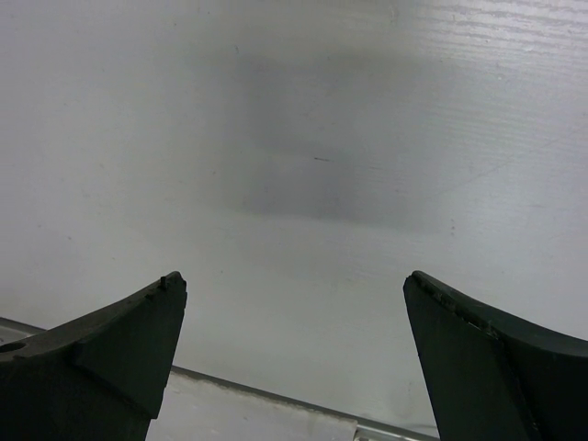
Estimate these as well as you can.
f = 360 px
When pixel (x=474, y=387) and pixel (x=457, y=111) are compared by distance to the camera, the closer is pixel (x=474, y=387).
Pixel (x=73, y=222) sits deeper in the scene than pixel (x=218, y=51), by 4.2 inches.
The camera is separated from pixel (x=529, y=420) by 2.7 inches.
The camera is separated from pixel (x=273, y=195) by 9.9 inches.
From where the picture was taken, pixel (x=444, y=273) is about 9.9 inches away.
